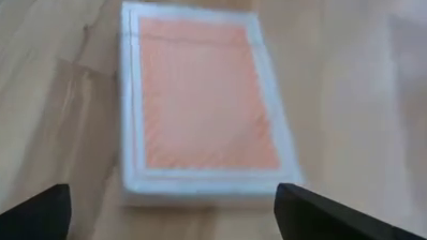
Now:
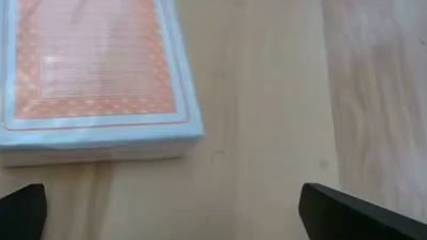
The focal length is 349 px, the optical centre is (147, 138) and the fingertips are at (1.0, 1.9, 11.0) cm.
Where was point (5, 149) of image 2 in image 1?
[138, 195]
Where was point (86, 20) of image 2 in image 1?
[197, 81]
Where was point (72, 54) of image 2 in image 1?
[188, 112]
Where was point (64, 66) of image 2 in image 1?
[182, 123]
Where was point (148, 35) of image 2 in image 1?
[250, 96]
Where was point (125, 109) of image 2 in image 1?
[235, 165]
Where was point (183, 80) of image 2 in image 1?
[284, 141]
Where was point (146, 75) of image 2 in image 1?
[251, 134]
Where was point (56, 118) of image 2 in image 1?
[178, 170]
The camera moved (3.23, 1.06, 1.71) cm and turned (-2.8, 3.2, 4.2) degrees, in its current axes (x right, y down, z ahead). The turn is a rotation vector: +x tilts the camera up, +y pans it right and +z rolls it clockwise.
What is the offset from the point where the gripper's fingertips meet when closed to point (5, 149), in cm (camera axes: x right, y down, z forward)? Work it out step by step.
Match in image 1: (138, 195)
Lens distortion: small
Without the rotation = (138, 195) rotated by (2.8, -3.2, -4.2) degrees = (122, 179)
Parallax in x = 122 - 5 = 117 px
Pixels from centre = 122 - 147 = -25 px
Depth = (focal length · move right - pixels from centre · move ahead) / parallax = (349 · 3.23 - (-25) · 1.71) / 117 = (1127.27 - (-42.75)) / 117 = 1170.02 / 117 = 10.0 cm
Right of the camera = (x - centre x) · depth / focal length = (5 - 147) · 10.0 / 349 = -4.1 cm
Down from the camera = (y - centre y) · depth / focal length = (149 - 138) · 10.0 / 349 = 0.3 cm
From the fingertips = (right, down, depth) - fingertips = (-4.1, 0.3, 10.0) - (1.0, 1.9, 11.0) = (-5.1, -1.6, -1.0) cm
Between the fingers? no
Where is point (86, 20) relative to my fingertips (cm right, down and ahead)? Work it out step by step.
Match in image 1: (197, 81)
Lens distortion: small
Without the rotation = (197, 81) rotated by (2.8, -3.2, -4.2) degrees = (173, 61)
Parallax in x = 173 - 86 = 87 px
Pixels from centre = 173 - 147 = 26 px
Depth = (focal length · move right - pixels from centre · move ahead) / parallax = (349 · 3.23 - 26 · 1.71) / 87 = (1127.27 - 44.46) / 87 = 1082.81 / 87 = 12.4 cm
Right of the camera = (x - centre x) · depth / focal length = (86 - 147) · 12.4 / 349 = -2.2 cm
Down from the camera = (y - centre y) · depth / focal length = (20 - 138) · 12.4 / 349 = -4.2 cm
From the fingertips = (right, down, depth) - fingertips = (-2.2, -4.2, 12.4) - (1.0, 1.9, 11.0) = (-3.2, -6.1, 1.4) cm
Between the fingers? no
